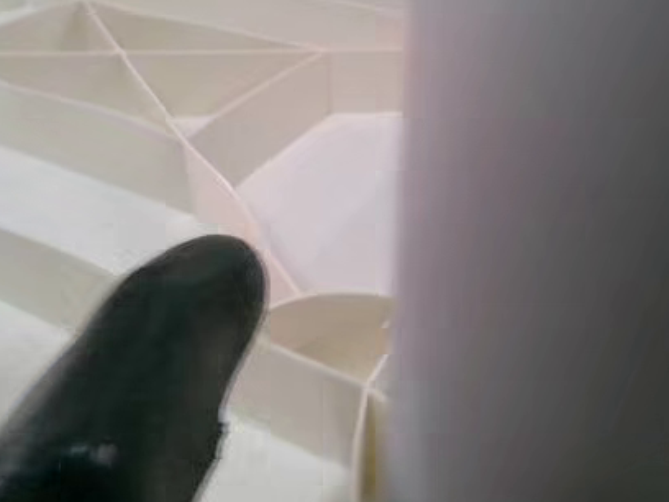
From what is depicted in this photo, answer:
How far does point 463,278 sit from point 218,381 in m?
0.034

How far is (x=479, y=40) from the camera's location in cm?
4.8

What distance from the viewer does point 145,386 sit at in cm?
6.6

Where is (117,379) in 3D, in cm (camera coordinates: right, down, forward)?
(-2.1, 1.2, 6.6)

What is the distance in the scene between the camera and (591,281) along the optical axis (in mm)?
51

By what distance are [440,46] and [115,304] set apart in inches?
1.84

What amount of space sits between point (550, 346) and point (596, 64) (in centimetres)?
2.5

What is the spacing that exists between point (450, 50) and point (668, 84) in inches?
0.66

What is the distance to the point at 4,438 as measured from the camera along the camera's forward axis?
0.065 metres

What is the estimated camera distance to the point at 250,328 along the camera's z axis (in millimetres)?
87

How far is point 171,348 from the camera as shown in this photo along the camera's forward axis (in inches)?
2.84

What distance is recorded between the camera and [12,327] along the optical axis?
172mm

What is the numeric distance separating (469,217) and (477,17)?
16 millimetres

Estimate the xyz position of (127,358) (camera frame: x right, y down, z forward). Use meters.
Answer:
(-0.020, 0.010, 0.068)

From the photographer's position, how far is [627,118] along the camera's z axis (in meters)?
0.043

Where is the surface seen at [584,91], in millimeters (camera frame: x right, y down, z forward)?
(17, -11, 43)

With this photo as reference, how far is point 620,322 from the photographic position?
52 mm
